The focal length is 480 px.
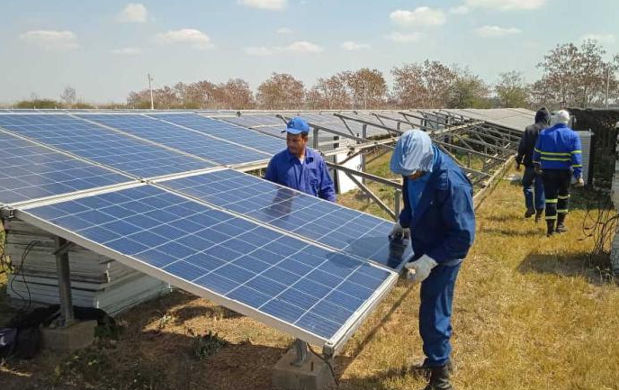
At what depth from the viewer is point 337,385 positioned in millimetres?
4311

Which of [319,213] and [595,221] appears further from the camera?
[595,221]

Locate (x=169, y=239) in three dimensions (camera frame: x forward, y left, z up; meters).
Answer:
(3.74, 1.09, -0.34)

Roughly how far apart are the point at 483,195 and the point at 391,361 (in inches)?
304

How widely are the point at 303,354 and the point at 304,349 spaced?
0.06 meters

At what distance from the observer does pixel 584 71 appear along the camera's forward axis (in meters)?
44.9

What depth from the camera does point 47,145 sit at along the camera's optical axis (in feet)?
17.6

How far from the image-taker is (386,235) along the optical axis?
486 cm

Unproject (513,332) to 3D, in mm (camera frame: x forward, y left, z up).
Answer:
(5261, -2193, -1482)

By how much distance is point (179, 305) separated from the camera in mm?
6298

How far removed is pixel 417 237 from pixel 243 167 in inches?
125

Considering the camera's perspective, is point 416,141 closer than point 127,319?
Yes

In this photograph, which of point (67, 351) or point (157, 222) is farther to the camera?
point (67, 351)

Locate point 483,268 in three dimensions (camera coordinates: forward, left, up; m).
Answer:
(7.24, -2.58, -1.09)

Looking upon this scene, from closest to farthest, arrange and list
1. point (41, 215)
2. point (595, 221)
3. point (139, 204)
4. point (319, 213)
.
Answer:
point (41, 215), point (139, 204), point (319, 213), point (595, 221)

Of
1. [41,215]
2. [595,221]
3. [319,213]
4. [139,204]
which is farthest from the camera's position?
[595,221]

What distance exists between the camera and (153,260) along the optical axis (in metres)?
3.35

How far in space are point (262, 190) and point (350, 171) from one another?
5.21 ft

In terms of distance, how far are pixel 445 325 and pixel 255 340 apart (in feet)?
7.24

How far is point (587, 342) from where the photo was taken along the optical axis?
4968mm

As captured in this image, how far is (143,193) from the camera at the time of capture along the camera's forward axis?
179 inches

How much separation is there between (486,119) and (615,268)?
56.0 ft

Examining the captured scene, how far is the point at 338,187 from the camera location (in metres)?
13.1
